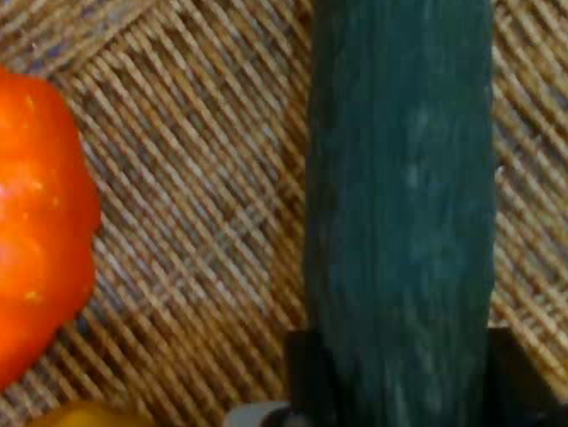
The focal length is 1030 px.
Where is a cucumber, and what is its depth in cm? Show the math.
Pixel: (401, 137)
Endpoints: (306, 176), (494, 174)
Apparent size = √((494 - 306)² + (176 - 174)²) = 188 px
True size ≈ 3.2 cm
Distance from the camera = focal length × true size / apparent size = 1030 × 3.2 / 188 = 17.5 cm
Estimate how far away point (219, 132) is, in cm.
26.3
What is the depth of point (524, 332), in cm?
23.6
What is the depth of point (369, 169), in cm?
17.1
